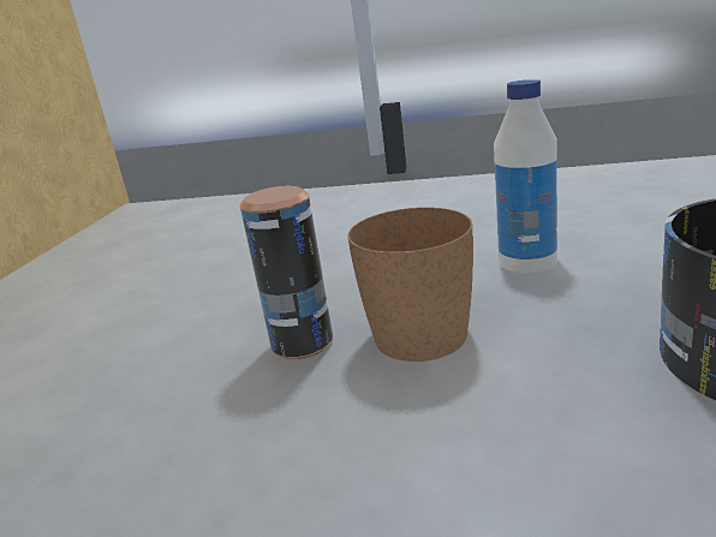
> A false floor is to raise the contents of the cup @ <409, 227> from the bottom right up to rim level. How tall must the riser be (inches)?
3.6
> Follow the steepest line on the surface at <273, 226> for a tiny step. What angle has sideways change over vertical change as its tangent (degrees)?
0
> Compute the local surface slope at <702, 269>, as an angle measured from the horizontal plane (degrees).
89
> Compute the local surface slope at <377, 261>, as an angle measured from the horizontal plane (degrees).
89
